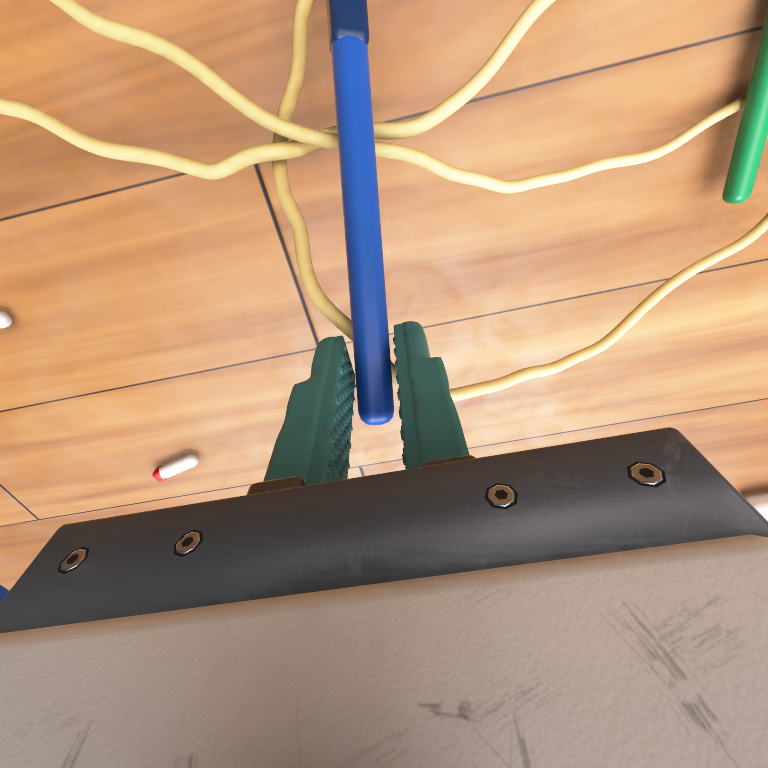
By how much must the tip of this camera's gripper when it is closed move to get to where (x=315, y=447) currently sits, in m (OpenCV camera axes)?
(-0.013, 0.028, -0.055)

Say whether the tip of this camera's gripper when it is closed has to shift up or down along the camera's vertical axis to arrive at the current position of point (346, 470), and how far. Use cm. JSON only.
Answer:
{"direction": "down", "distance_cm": 3.7}

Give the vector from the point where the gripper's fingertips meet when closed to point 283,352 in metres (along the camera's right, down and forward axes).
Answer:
(-0.067, -0.010, 0.125)

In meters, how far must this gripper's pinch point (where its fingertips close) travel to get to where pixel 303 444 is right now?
0.063

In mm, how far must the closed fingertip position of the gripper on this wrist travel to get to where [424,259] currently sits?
115

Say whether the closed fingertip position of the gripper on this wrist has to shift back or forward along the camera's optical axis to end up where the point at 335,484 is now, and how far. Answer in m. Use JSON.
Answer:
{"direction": "back", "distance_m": 0.085}

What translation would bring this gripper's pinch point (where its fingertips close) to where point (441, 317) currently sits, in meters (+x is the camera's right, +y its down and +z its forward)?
(0.043, -0.033, 0.112)

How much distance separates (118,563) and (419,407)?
0.222 feet

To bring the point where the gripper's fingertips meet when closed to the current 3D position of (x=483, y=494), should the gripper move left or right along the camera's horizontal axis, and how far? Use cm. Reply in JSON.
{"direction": "right", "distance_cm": 1.9}

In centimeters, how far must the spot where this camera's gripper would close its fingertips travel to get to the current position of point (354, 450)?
19.3

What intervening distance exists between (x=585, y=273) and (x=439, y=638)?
0.851 ft

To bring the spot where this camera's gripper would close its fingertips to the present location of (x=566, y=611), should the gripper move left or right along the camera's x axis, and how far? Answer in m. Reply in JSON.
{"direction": "right", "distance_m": 0.024}

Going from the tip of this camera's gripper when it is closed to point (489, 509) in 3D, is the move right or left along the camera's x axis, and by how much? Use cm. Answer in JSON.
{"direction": "right", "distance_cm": 1.9}

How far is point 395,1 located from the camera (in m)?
0.177

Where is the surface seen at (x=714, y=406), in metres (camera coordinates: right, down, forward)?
(0.265, 0.018, 0.313)

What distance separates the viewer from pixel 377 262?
0.135 metres

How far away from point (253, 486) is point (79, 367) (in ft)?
0.903

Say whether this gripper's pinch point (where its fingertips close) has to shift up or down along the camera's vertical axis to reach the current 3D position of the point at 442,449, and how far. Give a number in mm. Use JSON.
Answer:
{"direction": "down", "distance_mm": 27}

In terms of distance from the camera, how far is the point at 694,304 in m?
0.263

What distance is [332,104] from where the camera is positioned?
19.8cm
